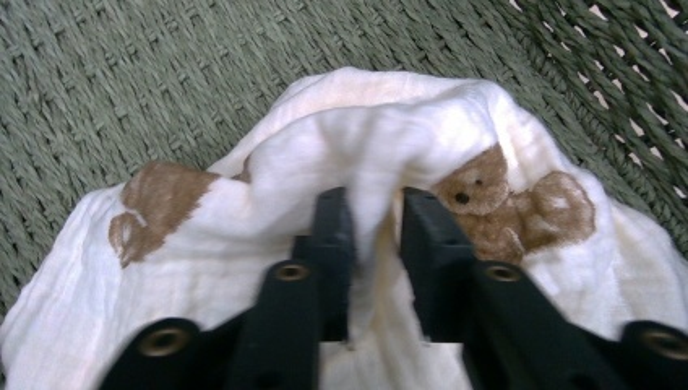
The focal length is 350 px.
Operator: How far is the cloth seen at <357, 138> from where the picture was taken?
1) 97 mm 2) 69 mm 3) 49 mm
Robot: 1
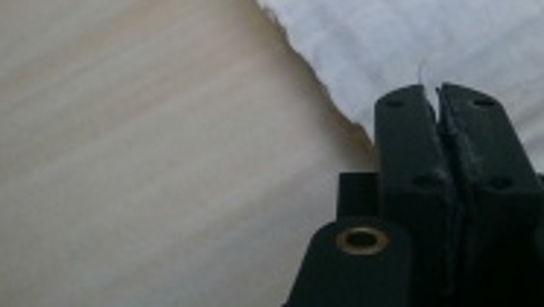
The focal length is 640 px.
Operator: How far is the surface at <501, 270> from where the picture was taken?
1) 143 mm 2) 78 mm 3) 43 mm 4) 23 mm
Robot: 2
